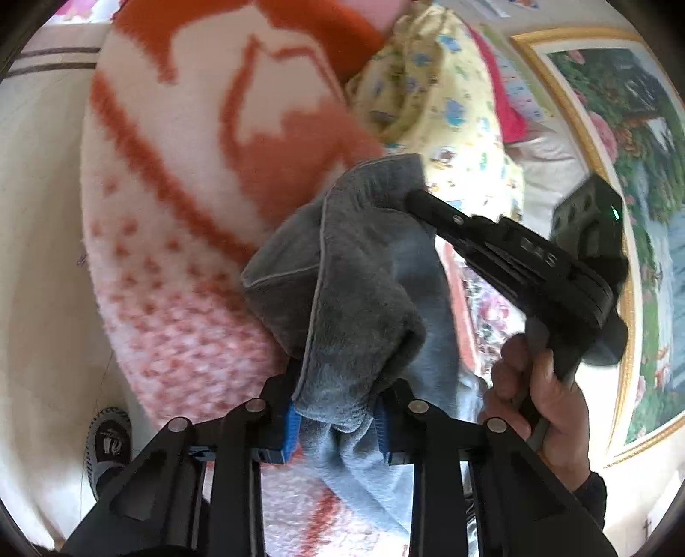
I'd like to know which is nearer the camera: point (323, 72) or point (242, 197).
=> point (242, 197)
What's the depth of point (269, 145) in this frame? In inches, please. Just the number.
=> 5.2
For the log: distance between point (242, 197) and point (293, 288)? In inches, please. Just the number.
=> 2.2
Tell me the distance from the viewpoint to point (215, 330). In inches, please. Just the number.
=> 4.2
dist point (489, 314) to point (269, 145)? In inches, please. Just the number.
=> 19.8
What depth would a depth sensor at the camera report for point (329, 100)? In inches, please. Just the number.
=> 6.9
